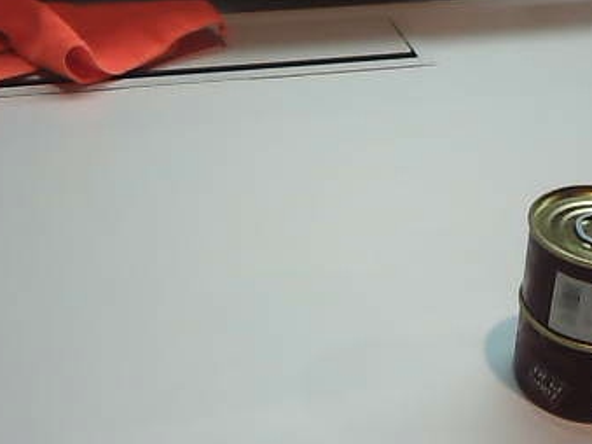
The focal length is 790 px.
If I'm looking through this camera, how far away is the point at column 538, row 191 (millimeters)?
The camera is 430 millimeters from the point at column 538, row 191.
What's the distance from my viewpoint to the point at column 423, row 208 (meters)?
About 0.421 meters.
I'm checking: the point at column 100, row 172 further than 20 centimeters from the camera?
Yes
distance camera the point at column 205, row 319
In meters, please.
Depth: 0.355 meters.
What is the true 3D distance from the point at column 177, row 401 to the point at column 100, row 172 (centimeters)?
I'd say 19.8 centimeters.
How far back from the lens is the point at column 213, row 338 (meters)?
Depth: 0.344 meters.
